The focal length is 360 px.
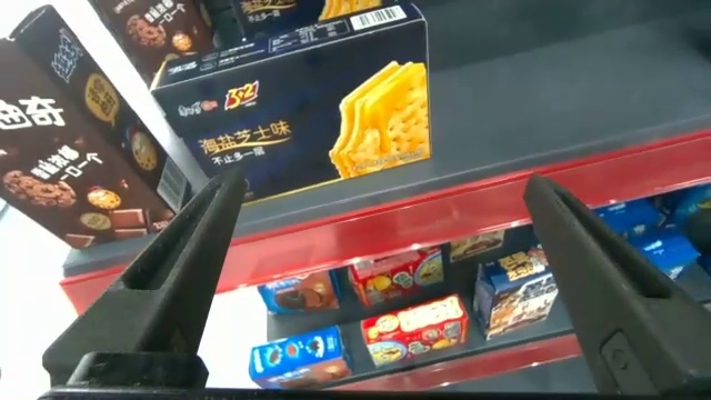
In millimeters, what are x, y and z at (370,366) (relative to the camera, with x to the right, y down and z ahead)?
(22, 232, 519)

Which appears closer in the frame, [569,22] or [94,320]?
[94,320]

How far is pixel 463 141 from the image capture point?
0.867ft

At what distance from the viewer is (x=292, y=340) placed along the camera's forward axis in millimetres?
491

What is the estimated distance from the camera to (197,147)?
0.725 ft

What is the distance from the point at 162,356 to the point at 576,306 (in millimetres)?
99

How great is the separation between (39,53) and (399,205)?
0.206 m

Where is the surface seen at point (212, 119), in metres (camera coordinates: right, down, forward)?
(-0.082, -0.049, 0.209)

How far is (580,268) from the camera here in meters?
0.094

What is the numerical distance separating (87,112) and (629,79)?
37.0 cm

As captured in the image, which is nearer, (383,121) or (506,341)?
(383,121)

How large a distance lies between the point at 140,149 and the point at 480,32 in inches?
12.57

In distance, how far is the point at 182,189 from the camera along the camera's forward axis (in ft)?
0.878

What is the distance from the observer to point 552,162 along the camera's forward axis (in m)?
0.246

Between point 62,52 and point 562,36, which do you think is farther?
point 562,36

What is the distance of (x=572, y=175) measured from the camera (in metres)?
0.243

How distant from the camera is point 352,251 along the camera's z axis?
0.257 metres

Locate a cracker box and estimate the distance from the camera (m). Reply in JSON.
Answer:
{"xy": [301, 105], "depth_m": 0.210}
